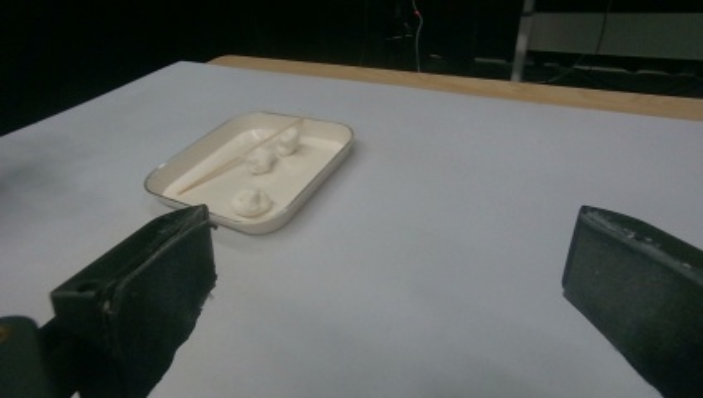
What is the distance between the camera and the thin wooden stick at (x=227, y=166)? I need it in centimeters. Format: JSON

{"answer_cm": 34.6}

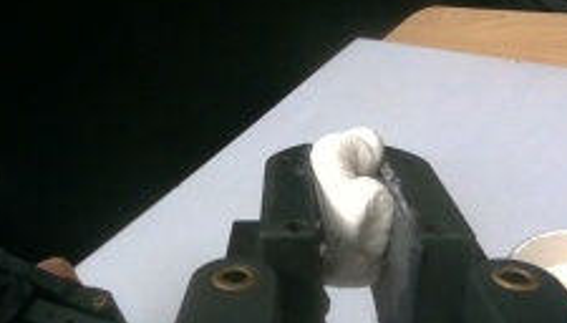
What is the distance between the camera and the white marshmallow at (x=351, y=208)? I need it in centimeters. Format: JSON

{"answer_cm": 9.2}

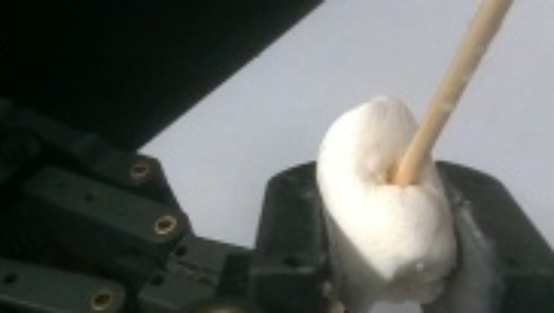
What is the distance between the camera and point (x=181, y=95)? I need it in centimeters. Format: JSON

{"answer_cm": 98.7}

